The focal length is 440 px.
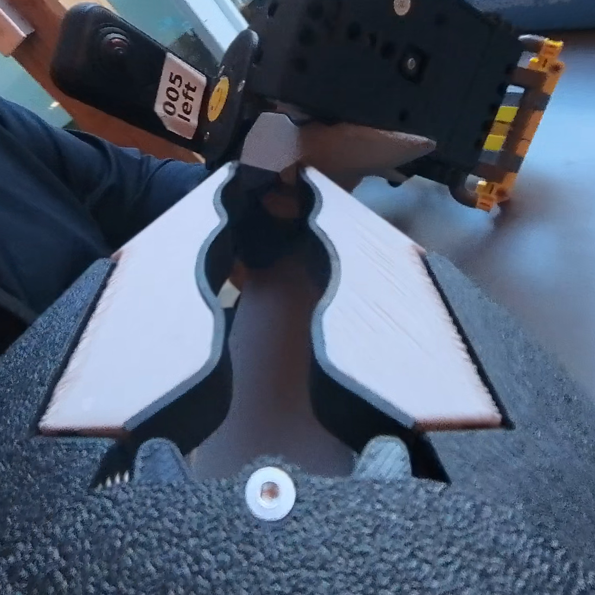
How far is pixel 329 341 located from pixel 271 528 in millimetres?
30

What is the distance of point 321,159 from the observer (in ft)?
0.48

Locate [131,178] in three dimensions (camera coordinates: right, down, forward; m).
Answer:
(-0.168, -0.122, 0.415)

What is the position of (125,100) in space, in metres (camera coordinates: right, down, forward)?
(-0.087, -0.101, 0.201)

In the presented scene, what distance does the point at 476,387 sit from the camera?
7.4 centimetres

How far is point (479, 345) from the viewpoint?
8.0 cm

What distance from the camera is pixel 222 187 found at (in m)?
0.12

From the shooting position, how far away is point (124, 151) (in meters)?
0.42

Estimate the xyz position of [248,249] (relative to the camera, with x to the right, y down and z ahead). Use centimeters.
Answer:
(-3.9, -4.0, 33.1)

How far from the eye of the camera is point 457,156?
17.3cm

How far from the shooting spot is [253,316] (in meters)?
0.30

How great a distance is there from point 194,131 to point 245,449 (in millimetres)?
173

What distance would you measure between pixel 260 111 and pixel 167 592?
0.640ft

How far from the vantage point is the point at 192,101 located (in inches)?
9.13

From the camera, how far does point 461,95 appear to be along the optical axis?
0.527 ft

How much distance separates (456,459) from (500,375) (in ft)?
0.06
